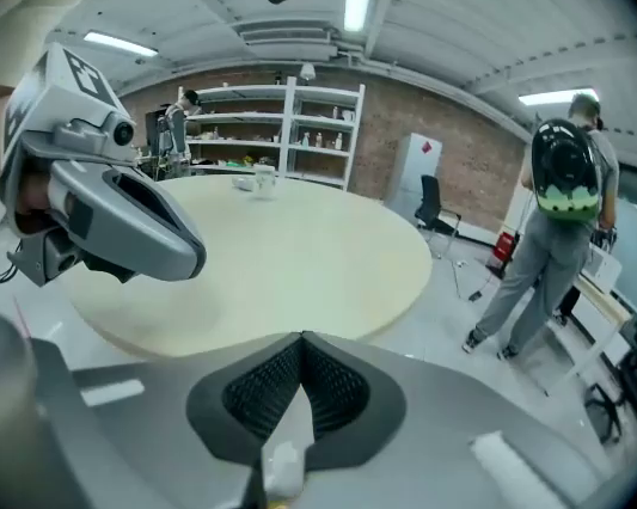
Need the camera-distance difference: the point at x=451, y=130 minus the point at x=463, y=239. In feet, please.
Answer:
Approximately -3.0 ft.
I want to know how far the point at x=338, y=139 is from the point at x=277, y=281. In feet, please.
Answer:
Approximately 9.1 ft.
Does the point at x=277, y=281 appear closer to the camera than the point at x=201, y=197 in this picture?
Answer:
Yes.
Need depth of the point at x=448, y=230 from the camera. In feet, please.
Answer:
Approximately 7.0 ft.
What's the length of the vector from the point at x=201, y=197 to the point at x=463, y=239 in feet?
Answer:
Approximately 15.3 ft.
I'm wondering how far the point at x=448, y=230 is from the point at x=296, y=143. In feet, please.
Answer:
Approximately 8.7 ft.
